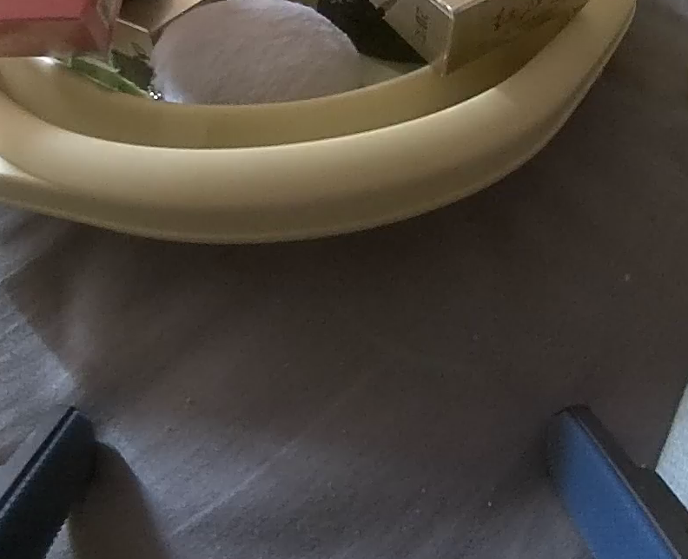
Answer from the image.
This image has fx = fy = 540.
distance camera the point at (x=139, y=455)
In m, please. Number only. 0.11
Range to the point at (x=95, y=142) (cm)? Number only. 10
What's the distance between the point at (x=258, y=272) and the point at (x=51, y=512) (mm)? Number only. 74
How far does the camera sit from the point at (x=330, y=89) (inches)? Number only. 5
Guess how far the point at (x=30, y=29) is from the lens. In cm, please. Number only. 10
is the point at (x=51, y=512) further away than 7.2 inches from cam Nope
